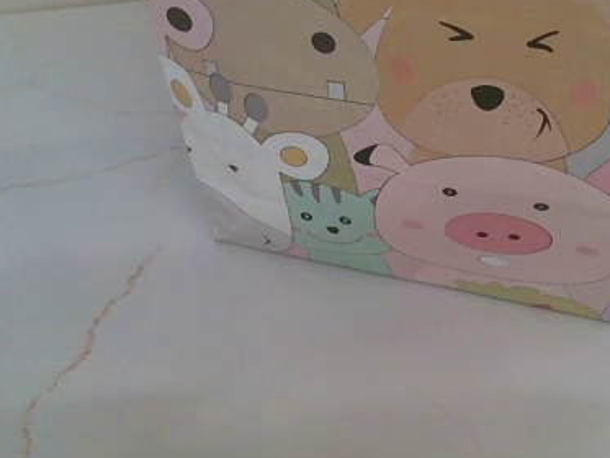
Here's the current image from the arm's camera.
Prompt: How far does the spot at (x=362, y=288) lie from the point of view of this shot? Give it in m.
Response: Approximately 0.216 m.

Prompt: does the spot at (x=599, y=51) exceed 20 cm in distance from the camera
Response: Nope.

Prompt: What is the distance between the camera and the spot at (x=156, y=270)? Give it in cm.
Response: 23.4 cm from the camera.

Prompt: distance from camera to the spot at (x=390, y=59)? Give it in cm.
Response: Looks like 15.1 cm.

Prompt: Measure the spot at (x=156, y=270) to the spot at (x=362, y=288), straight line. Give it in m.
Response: It comes to 0.075 m.

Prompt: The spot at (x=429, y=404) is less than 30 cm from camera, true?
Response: Yep.

